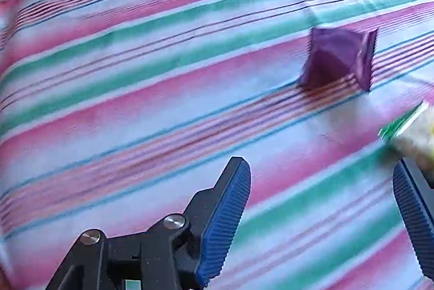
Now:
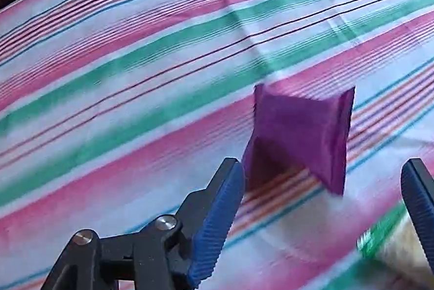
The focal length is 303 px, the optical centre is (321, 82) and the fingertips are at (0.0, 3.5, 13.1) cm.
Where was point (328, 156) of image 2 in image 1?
[361, 68]
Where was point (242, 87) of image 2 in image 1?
[301, 30]
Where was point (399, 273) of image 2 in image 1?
[408, 157]
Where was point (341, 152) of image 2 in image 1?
[368, 69]
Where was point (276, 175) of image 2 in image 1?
[324, 84]
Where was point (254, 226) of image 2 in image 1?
[307, 114]
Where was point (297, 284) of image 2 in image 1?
[333, 160]
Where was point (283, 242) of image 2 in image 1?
[328, 127]
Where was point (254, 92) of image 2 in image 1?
[310, 34]
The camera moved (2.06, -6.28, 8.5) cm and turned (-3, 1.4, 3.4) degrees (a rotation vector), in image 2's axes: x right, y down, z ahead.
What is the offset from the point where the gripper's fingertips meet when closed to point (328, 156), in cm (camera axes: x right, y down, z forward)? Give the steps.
Match in image 1: (361, 68)
Lens distortion: small
Without the rotation = (361, 68) rotated by (3, -1.4, -3.4) degrees = (352, 50)
Disparity in y = 50 - 156 = -106 px
Pixels from centre = 50 - 82 = -32 px
Depth = (focal length · move down - pixels from centre · move ahead) / disparity = (303 · (-6.28) - (-32) · 8.5) / (-106) = (-1902.84 - (-272)) / (-106) = -1630.84 / (-106) = 15.4 cm
Right of the camera = (x - centre x) · depth / focal length = (328 - 321) · 15.4 / 303 = 0.4 cm
Down from the camera = (y - centre y) · depth / focal length = (156 - 82) · 15.4 / 303 = 3.8 cm
Offset = (right, down, depth) - fingertips = (0.4, 3.8, 15.4) - (0.0, 3.5, 13.1) = (0.4, 0.3, 2.3) cm
Between the fingers? no
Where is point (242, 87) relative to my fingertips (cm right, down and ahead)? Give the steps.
Match in image 1: (301, 30)
Lens distortion: small
Without the rotation = (301, 30) rotated by (3, -1.4, -3.4) degrees = (290, 15)
Disparity in y = 15 - 87 = -72 px
Pixels from centre = 15 - 82 = -67 px
Depth = (focal length · move down - pixels from centre · move ahead) / disparity = (303 · (-6.28) - (-67) · 8.5) / (-72) = (-1902.84 - (-569.5)) / (-72) = -1333.34 / (-72) = 18.5 cm
Right of the camera = (x - centre x) · depth / focal length = (242 - 321) · 18.5 / 303 = -4.8 cm
Down from the camera = (y - centre y) · depth / focal length = (87 - 82) · 18.5 / 303 = 0.3 cm
Offset = (right, down, depth) - fingertips = (-4.8, 0.3, 18.5) - (0.0, 3.5, 13.1) = (-4.8, -3.2, 5.4) cm
Between the fingers? no
